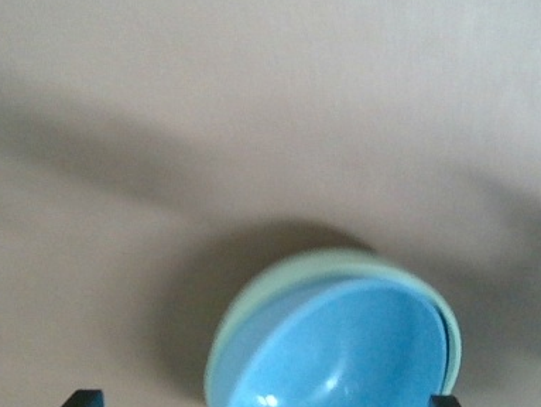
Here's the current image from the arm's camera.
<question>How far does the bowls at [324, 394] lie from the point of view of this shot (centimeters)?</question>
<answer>About 32.4cm.</answer>
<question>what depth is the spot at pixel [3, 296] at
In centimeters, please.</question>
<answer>Depth: 29.0cm.</answer>
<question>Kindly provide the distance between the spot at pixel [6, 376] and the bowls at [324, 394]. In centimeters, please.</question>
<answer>Straight line: 18.1cm.</answer>
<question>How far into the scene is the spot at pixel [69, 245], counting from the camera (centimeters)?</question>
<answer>Estimated at 28.3cm.</answer>
